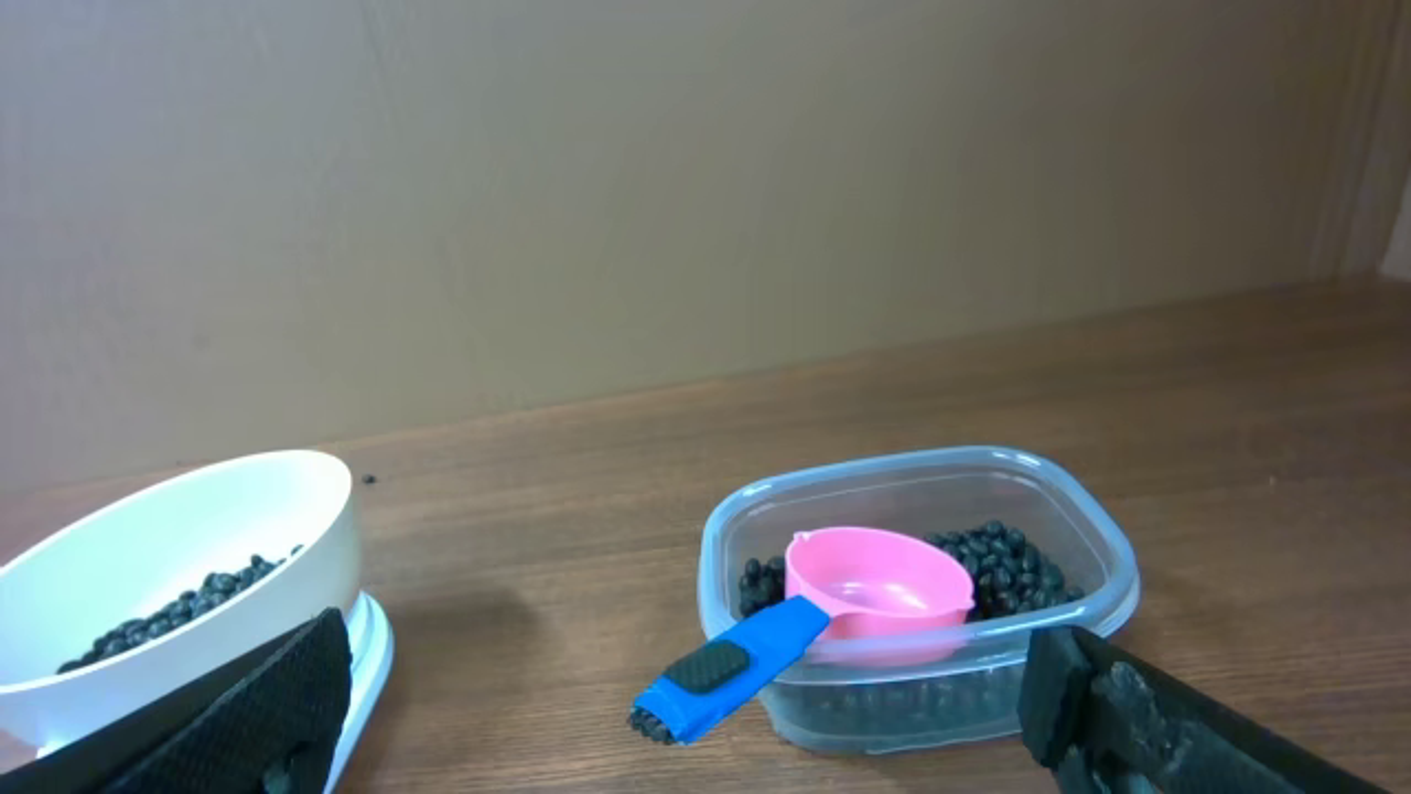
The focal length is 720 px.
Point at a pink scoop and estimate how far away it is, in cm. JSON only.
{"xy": [889, 585], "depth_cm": 30.1}
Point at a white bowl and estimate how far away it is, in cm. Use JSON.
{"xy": [261, 503], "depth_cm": 40.1}
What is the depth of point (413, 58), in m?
0.517
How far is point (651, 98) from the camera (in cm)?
52.8
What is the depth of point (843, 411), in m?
0.537
